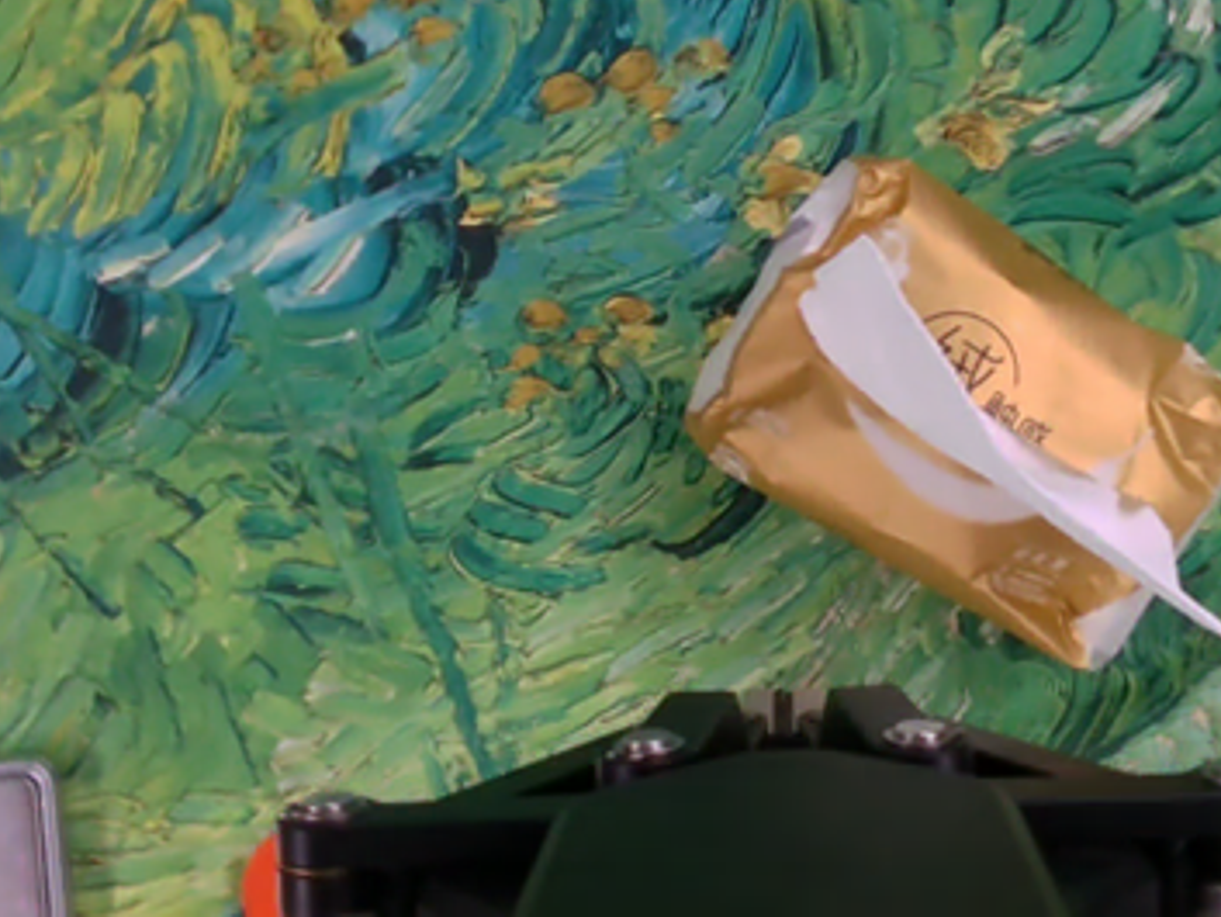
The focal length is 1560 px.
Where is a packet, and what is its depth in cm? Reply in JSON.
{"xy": [939, 399], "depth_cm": 35.4}
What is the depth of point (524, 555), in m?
0.458
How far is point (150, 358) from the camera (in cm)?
45.1
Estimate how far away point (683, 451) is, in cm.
46.0
